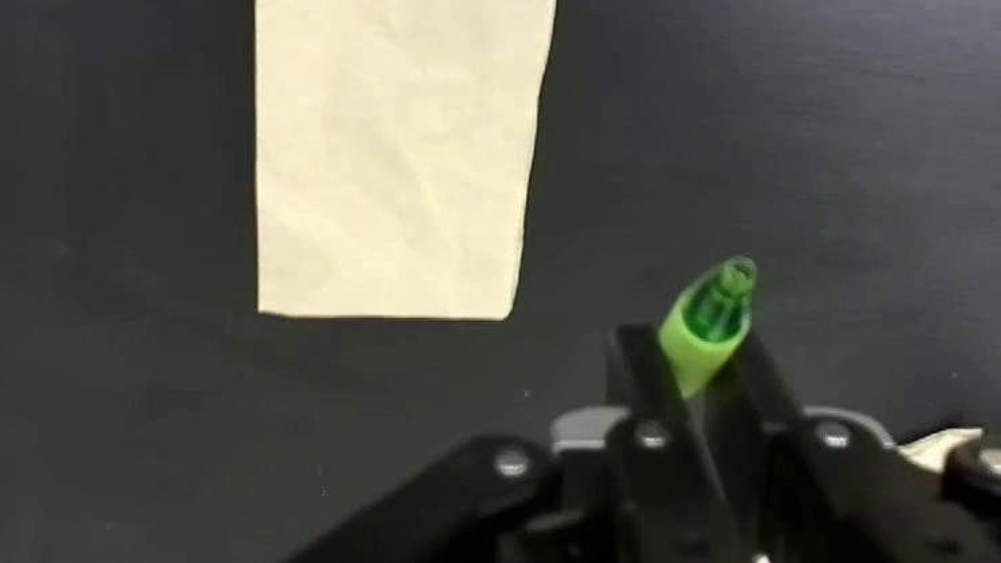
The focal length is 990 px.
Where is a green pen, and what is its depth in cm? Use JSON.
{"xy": [705, 325], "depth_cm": 15.4}
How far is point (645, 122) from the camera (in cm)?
39.8
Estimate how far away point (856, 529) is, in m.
0.102
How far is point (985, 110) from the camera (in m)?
0.422
